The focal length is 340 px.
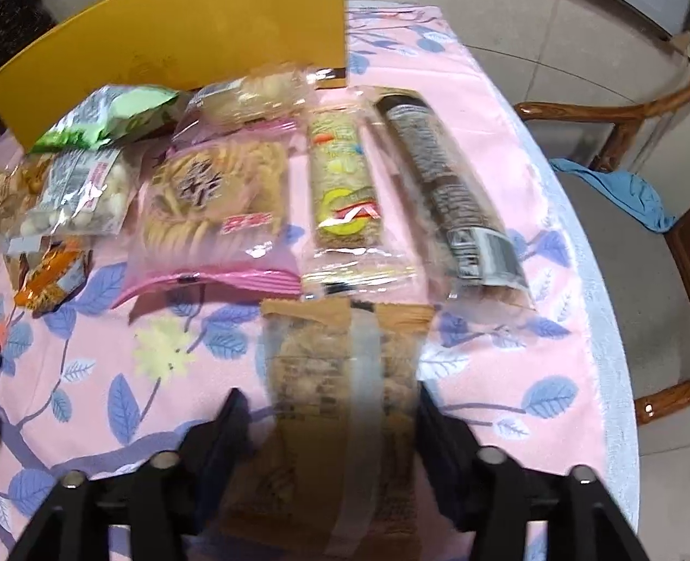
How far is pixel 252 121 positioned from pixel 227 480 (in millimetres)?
167

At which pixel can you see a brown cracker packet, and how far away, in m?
(337, 367), 0.099 m

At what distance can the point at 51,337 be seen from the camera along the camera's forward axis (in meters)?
0.13

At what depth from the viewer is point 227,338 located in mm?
132

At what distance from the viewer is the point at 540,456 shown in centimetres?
10.5

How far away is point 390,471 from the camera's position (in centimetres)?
9.0

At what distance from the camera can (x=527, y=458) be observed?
10.5 cm

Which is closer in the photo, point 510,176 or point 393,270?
point 393,270

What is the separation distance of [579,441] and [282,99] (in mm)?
216

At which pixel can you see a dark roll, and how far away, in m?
(446, 193), 0.129 m

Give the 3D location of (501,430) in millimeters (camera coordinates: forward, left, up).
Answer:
(112, -63, -58)

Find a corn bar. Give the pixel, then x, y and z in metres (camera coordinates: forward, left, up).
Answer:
(343, 188), at (0.143, 0.001, 0.041)

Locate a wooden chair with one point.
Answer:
[665, 106]

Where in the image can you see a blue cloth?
(620, 193)

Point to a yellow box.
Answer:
[180, 36]

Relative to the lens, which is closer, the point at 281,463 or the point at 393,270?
the point at 281,463

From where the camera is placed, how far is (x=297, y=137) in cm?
19.3

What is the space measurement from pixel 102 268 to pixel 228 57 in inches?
6.58

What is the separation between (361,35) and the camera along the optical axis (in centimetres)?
29.9

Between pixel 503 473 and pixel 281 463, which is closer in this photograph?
pixel 503 473

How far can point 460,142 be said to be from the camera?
0.639ft

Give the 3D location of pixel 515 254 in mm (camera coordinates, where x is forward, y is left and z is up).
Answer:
(125, -70, 12)

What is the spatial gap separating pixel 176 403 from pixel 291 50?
230 millimetres
